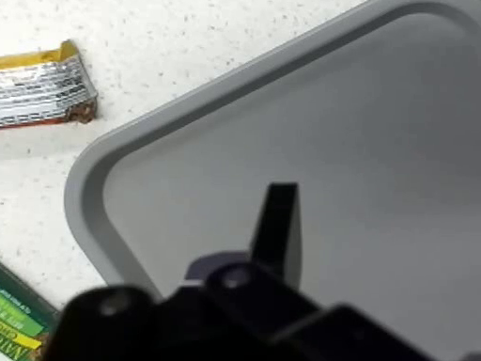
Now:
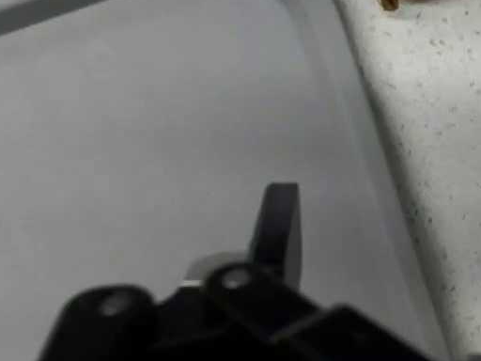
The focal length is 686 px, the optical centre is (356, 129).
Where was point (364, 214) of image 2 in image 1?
out of view
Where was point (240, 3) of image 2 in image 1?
[433, 33]
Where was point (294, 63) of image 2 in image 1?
[473, 67]
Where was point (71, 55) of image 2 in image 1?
[323, 85]
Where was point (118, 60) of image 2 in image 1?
[355, 83]
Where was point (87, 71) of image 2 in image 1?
[335, 94]
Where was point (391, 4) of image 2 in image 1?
out of view
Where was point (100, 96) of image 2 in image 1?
[344, 109]
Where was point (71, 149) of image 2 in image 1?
[327, 147]
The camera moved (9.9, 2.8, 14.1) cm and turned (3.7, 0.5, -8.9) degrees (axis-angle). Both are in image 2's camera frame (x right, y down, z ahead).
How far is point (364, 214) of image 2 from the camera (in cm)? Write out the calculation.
Match in image 1: out of view, so can't triangulate
Depth by eye ≈ 31.1 cm
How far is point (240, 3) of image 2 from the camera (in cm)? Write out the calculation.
Match in image 1: (433, 33)
Lens distortion: small
Without the rotation = (433, 33) rotated by (-3.7, -0.5, 8.9) degrees = (437, 90)
Shift in x = 437 - 240 = 197 px
Pixels from centre = 437 - 356 = 81 px
Depth = (focal length · move right - pixels from centre · move ahead) / shift = (686 · 9.9 - 81 · 14.1) / 197 = (6791.4 - 1142.1) / 197 = 5649.3 / 197 = 28.7 cm
